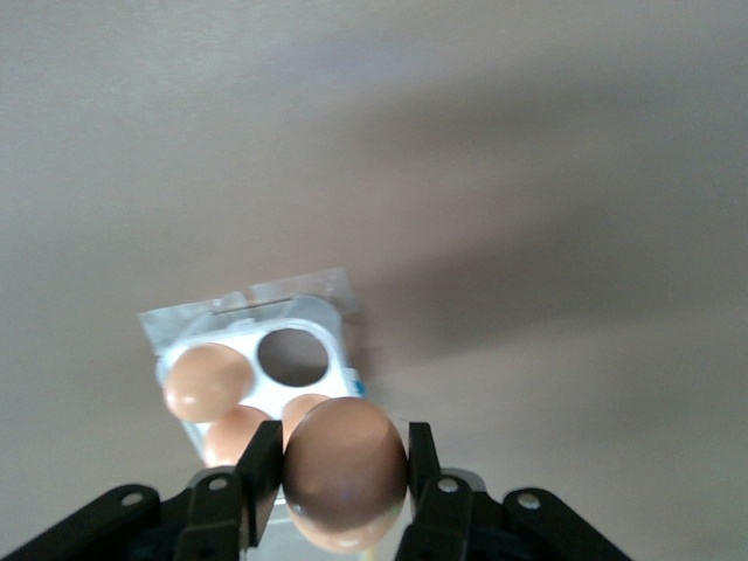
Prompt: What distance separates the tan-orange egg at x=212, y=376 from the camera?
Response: 22.8 cm

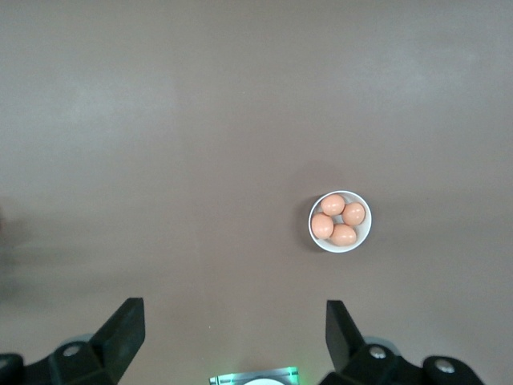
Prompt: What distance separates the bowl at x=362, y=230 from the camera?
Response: 58.3 cm

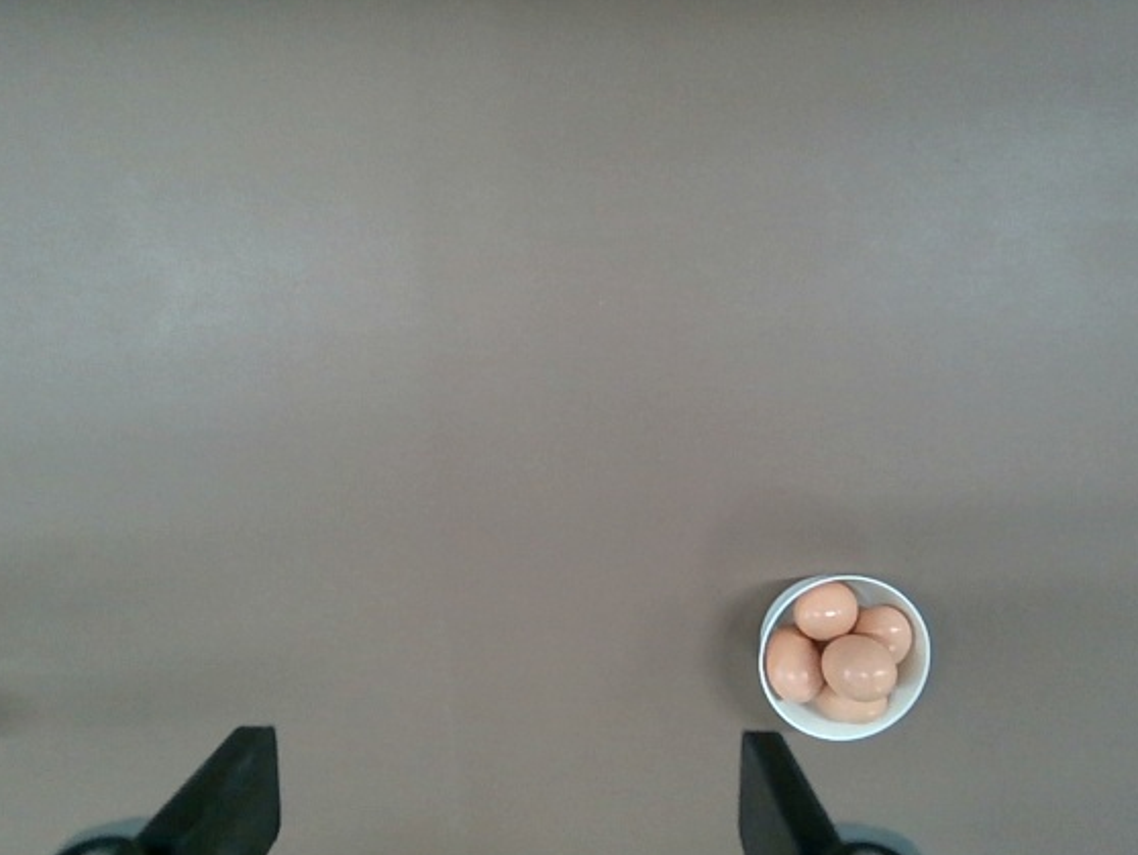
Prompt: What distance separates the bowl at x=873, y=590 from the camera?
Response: 55.7 cm

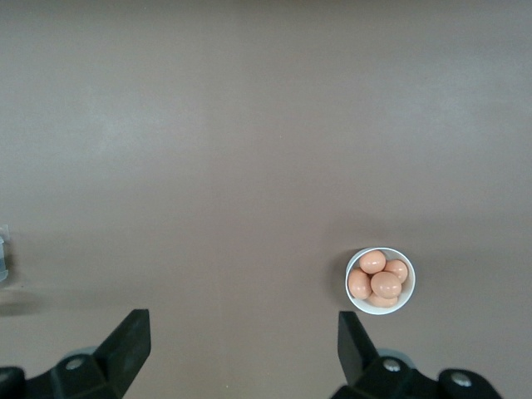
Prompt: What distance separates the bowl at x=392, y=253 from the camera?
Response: 55.7 cm

